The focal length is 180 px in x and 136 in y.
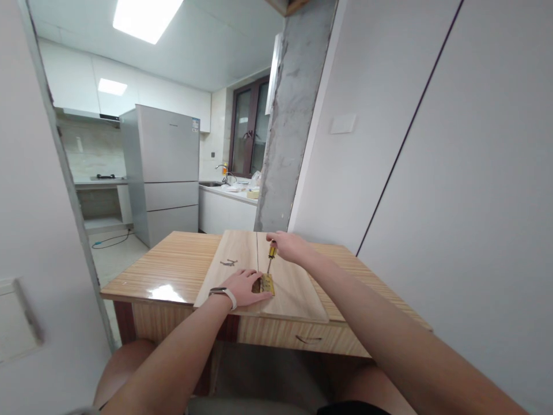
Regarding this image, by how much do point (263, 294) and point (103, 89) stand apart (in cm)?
362.9

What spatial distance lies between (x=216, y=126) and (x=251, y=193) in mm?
1713

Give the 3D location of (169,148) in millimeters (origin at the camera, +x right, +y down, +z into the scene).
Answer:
(-918, -681, 1402)

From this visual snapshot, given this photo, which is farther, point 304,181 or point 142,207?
point 142,207

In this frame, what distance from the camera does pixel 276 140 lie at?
1013mm

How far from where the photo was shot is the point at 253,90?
1928mm

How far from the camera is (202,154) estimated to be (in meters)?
2.69

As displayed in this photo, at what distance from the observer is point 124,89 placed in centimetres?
191.9

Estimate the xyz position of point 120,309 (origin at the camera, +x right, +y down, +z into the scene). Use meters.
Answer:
(-0.471, 0.415, 0.470)

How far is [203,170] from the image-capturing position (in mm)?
2767

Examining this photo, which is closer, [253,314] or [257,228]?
[253,314]

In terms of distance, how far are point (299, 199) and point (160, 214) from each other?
1392 millimetres

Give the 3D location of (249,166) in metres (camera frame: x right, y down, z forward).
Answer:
(-0.363, -0.715, 2.344)

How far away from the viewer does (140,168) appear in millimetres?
1326

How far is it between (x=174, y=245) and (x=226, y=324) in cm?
42.9

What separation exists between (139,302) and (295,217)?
850 mm

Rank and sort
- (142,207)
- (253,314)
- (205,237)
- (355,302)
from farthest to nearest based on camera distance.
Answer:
(142,207)
(205,237)
(253,314)
(355,302)

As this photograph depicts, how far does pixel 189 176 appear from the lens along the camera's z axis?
1603 millimetres

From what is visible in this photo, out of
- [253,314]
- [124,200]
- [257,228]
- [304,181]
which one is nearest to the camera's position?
[253,314]

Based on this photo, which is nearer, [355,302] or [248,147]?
[355,302]

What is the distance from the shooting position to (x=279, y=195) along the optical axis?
109.5cm

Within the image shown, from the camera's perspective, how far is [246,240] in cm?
83.8

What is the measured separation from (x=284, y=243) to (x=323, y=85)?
3.080ft
